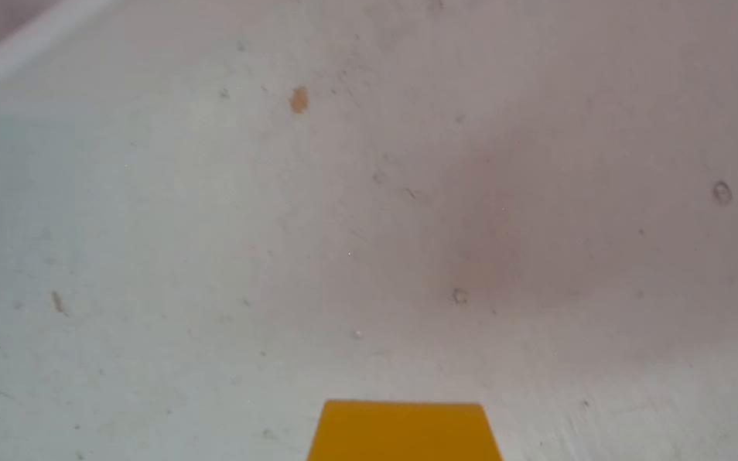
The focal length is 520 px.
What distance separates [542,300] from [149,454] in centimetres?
13.8

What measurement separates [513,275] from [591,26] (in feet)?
0.24

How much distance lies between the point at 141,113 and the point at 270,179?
5.1cm

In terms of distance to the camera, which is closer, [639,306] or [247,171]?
[639,306]

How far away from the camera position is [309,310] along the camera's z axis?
16.8 centimetres

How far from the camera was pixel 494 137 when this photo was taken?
15.3 cm

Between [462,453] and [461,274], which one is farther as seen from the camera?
[461,274]

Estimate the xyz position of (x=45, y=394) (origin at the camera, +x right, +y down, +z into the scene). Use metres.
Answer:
(-0.113, 0.054, 0.191)

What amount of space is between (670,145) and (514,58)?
5.0 centimetres

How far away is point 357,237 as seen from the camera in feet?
0.54

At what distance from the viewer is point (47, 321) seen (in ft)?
0.62

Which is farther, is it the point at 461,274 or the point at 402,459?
the point at 461,274

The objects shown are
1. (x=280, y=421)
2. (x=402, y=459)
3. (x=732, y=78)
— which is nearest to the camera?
(x=402, y=459)

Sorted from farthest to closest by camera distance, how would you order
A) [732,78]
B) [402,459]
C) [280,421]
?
[280,421] → [732,78] → [402,459]

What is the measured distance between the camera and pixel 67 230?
0.19 metres

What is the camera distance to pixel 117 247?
0.18m

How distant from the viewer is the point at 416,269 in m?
0.16

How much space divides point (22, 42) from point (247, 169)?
71mm

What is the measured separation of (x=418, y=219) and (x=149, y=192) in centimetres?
9.2

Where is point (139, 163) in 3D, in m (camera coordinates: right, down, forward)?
(-0.078, -0.022, 0.180)

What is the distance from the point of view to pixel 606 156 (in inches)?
5.75

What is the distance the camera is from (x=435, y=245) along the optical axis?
0.517 ft

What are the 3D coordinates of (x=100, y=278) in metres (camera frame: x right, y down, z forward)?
(-0.092, 0.015, 0.185)
